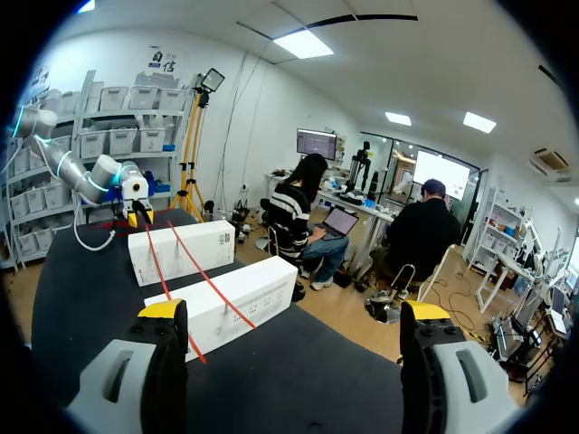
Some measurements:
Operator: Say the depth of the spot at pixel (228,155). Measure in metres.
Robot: 2.569
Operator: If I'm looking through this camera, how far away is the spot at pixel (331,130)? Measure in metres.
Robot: 4.226
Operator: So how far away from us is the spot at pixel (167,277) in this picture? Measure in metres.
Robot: 0.371
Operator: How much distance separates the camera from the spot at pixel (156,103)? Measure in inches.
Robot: 47.7
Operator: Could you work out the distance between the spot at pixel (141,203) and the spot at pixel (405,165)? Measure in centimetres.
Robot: 586.8
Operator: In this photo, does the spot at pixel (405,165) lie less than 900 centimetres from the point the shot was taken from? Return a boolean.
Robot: true
